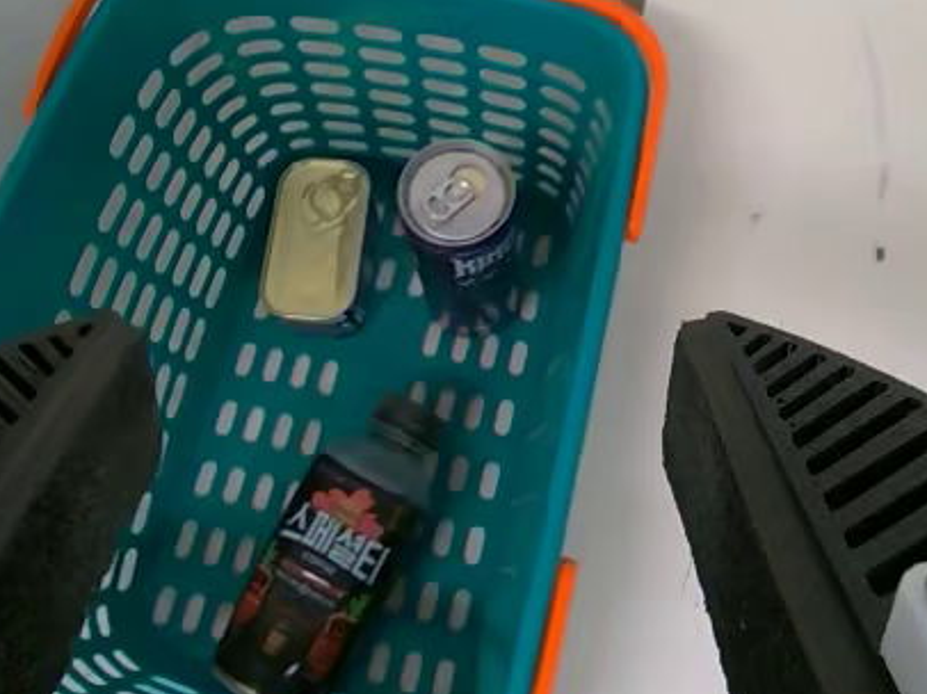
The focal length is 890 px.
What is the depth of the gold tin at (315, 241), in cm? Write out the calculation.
Actual size ≈ 10.5 cm
Edge pixels: (308, 328), (322, 157)
Size in the image = √((322 - 308)² + (328 - 157)²) = 172 px
Depth = focal length × actual size / size in the image = 890 × 10.5 / 172 = 54.3 cm
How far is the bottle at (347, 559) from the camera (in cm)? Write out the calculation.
Actual size ≈ 6.3 cm
Edge pixels: (279, 522), (389, 582)
Size in the image = √((389 - 279)² + (582 - 522)²) = 125 px
Depth = focal length × actual size / size in the image = 890 × 6.3 / 125 = 44.9 cm
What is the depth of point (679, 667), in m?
0.348
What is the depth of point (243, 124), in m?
0.525
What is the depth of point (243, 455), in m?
0.532
